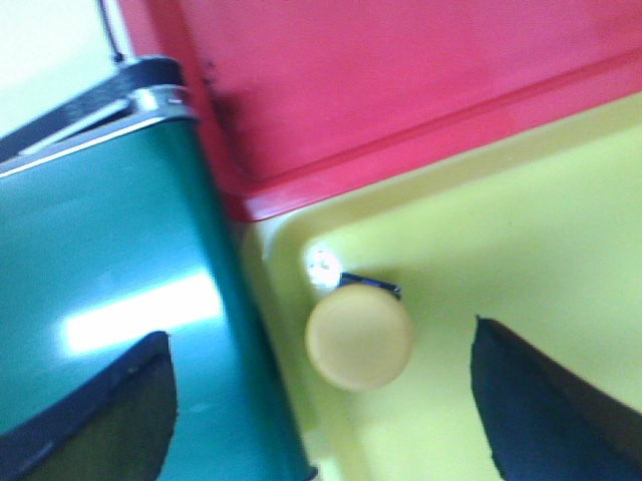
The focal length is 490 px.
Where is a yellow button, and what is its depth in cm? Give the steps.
Pixel: (358, 338)
Opposite edges: (308, 320), (411, 348)
Apparent span = √((411 - 308)² + (348 - 320)²) = 107 px
Real span ≈ 3.7 cm
Distance from the camera = focal length × real span / apparent span = 490 × 3.7 / 107 = 16.9 cm
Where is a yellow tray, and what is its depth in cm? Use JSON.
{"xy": [522, 230], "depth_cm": 24.5}
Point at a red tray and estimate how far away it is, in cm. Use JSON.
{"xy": [401, 81], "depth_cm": 25.0}
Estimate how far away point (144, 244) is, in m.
0.187
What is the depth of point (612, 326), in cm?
24.1
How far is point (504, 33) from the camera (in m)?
0.247
